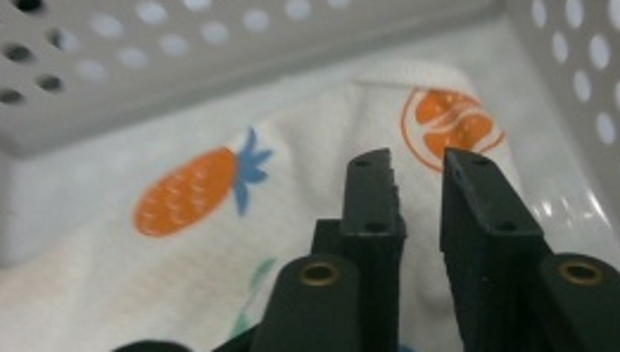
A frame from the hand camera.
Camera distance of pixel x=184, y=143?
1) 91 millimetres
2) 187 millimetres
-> 2
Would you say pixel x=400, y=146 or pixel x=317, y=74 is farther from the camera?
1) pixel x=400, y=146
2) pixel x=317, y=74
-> 2
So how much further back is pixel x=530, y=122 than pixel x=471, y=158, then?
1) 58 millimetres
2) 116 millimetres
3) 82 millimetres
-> 1
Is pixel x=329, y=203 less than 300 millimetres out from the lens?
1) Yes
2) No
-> 1
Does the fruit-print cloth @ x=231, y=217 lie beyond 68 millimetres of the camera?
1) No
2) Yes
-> 2
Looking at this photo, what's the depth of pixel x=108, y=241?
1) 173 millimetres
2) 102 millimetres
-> 1
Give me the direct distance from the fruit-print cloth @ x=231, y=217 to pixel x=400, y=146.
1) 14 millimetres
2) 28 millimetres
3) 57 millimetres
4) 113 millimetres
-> 3
